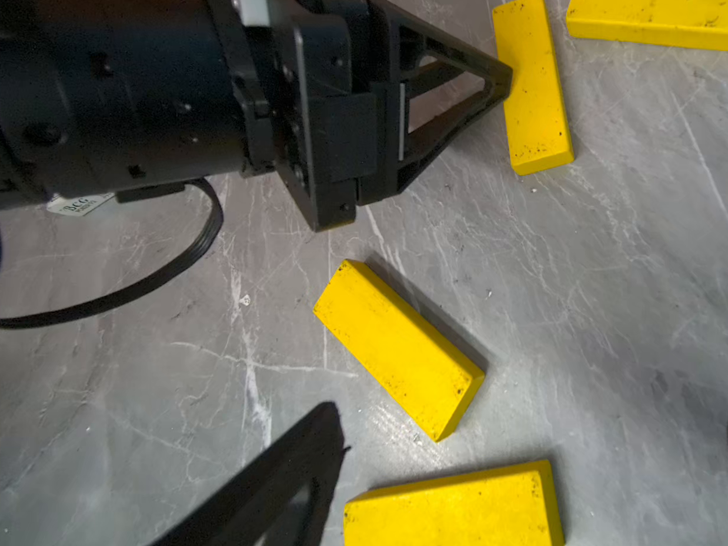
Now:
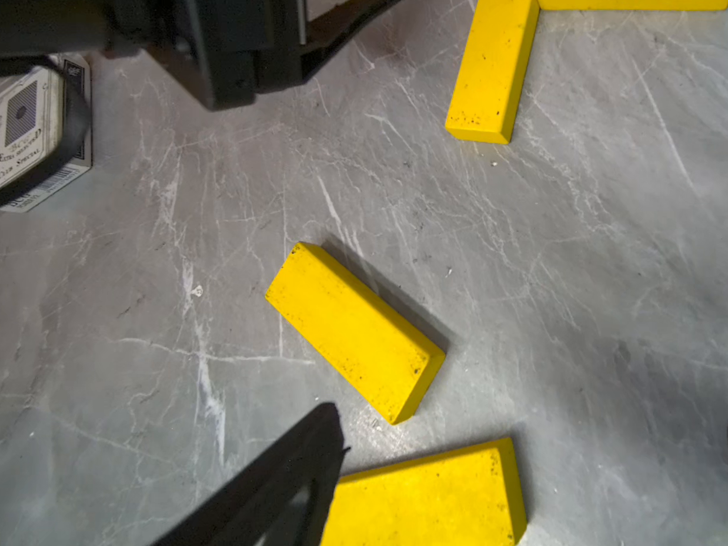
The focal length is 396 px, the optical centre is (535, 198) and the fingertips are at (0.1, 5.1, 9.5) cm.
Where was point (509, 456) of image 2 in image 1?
[548, 479]
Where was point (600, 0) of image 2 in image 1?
[628, 34]
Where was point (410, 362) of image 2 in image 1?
[453, 382]
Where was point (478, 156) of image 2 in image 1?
[518, 182]
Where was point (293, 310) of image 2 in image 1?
[340, 325]
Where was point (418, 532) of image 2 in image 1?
out of view
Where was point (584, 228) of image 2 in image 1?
[623, 258]
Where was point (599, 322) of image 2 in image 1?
[636, 351]
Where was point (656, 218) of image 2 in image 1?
[694, 251]
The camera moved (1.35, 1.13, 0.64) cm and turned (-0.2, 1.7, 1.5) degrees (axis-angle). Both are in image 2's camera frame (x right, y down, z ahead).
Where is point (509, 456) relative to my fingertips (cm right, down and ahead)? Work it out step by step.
Same point in image 1: (548, 479)
Lens distortion: small
With the camera's turn undone = (548, 479) rotated by (0.2, -1.7, -1.5) degrees = (544, 476)
Parallax in x = 544 − 509 = 35 px
Pixels from centre = 544 − 535 = 9 px
Depth = (focal length × move right − pixels from centre × move ahead) / parallax = (396 × 1.35 − 9 × 0.64) / 35 = (534.6 − 5.76) / 35 = 528.84 / 35 = 15.1 cm
Right of the camera ≈ -1.0 cm
Down from the camera ≈ 9.2 cm
From the fingertips = (right, down, depth) − fingertips = (-1.0, 9.2, 15.1) − (0.1, 5.1, 9.5) = (-1.1, 4.1, 5.6) cm
If I closed now, would that point be between the fingertips? no
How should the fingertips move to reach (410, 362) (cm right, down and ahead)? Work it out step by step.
Same point in image 1: (453, 382)
Lens distortion: small
With the camera's turn undone = (453, 382) rotated by (0.2, -1.7, -1.5) degrees = (446, 384)
Parallax in x = 446 − 410 = 36 px
Pixels from centre = 446 − 535 = -89 px
Depth = (focal length × move right − pixels from centre × move ahead) / parallax = (396 × 1.35 − (-89) × 0.64) / 36 = (534.6 − (-56.96)) / 36 = 591.56 / 36 = 16.4 cm
Right of the camera ≈ -5.2 cm
Down from the camera ≈ 6.3 cm
From the fingertips = (right, down, depth) − fingertips = (-5.2, 6.3, 16.4) − (0.1, 5.1, 9.5) = (-5.3, 1.2, 6.9) cm
If I closed now, would that point be between the fingertips? no
